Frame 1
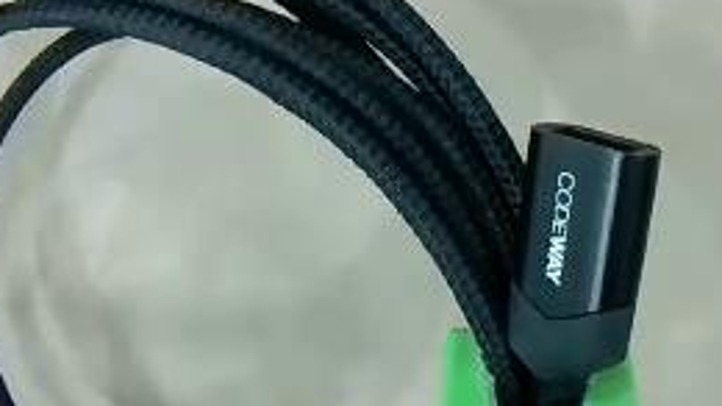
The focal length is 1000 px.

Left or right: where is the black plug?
Right
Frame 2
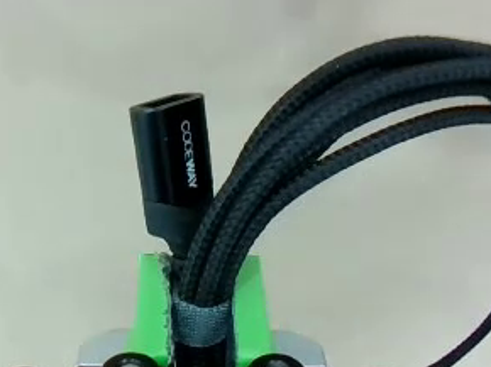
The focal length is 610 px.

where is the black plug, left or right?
Left
